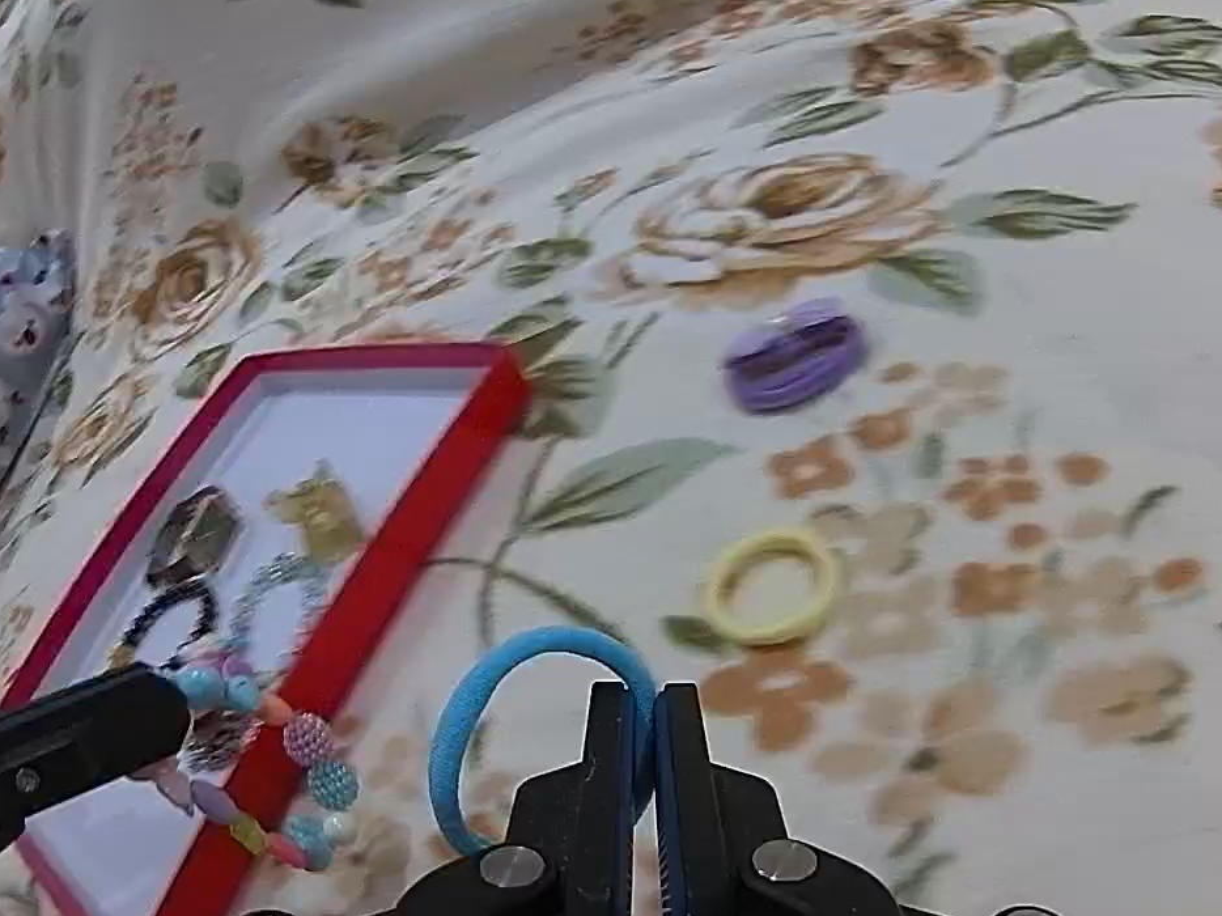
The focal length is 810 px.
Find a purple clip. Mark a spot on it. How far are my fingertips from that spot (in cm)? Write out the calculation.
Where the fingertips would meet: pixel (639, 718), depth ≈ 12.9 cm
Purple clip: pixel (794, 359), depth ≈ 26.5 cm
Forward = object depth - fingertip depth = 26.5 - 12.9 = 13.6 cm
Right of the fingertips ≈ 5.4 cm
Down from the fingertips ≈ -8.3 cm
Straight-line distance = sqrt(forward^2 + right^2 + down^2) = sqrt(13.6^2 + 5.4^2 + (-8.3)^2) = 16.8 cm
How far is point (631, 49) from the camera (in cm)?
50.5
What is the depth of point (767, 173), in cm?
35.9
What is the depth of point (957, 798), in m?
0.16
